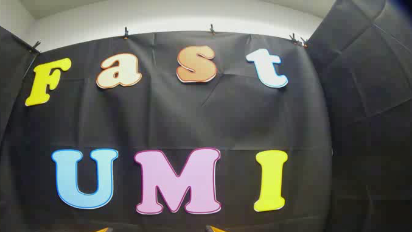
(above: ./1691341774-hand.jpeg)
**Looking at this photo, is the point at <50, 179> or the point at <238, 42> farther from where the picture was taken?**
The point at <238, 42>.

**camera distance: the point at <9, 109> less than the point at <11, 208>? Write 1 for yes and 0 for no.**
0

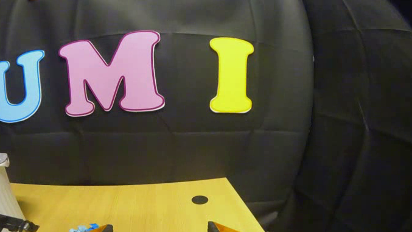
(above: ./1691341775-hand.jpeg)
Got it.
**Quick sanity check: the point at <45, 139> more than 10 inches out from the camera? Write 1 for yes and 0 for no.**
1

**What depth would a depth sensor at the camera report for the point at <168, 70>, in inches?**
23.8 inches.

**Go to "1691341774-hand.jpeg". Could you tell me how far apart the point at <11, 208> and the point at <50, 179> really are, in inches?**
12.2 inches.

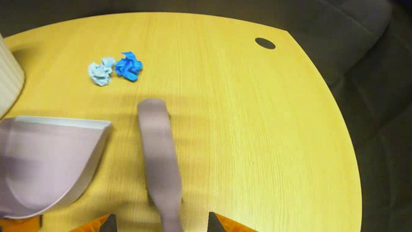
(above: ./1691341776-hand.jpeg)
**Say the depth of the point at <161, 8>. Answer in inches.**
19.1 inches.

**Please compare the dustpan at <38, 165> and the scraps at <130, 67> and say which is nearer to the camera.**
The dustpan.

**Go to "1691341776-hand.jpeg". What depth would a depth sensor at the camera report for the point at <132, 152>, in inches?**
9.2 inches.

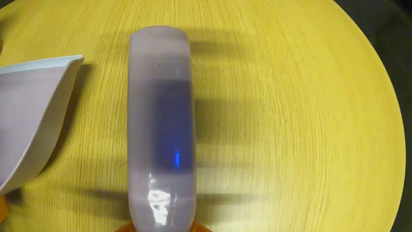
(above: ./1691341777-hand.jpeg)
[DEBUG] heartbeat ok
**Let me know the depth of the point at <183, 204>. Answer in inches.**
3.2 inches.

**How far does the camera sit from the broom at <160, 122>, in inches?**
3.4 inches.

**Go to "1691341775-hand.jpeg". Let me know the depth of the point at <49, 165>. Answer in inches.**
21.5 inches.

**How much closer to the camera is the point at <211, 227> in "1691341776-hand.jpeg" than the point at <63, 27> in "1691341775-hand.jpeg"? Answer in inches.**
13.7 inches.

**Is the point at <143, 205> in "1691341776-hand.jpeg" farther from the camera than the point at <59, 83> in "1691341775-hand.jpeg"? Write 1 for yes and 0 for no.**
0

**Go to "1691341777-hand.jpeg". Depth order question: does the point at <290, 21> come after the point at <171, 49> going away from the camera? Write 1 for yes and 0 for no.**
1

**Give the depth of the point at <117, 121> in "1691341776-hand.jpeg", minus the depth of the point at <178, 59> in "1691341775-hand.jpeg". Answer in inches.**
-13.7 inches.

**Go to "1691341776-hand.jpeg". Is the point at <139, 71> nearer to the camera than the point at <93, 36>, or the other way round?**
The point at <139, 71>.

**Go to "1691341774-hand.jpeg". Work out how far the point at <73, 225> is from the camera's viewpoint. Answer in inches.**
21.9 inches.

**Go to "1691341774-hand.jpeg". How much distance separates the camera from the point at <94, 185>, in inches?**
25.2 inches.

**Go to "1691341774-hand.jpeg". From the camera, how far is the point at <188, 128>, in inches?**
31.0 inches.

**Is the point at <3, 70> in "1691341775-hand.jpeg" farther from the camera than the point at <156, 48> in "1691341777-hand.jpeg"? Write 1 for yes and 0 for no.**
1

